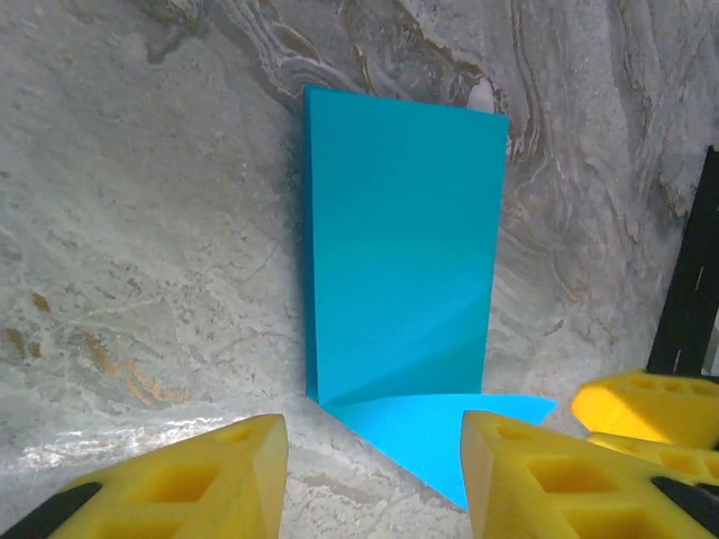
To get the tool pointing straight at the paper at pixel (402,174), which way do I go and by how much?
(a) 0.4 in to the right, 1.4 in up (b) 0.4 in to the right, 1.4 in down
a

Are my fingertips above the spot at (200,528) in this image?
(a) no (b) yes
b

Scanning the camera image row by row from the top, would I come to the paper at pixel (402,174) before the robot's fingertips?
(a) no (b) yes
b

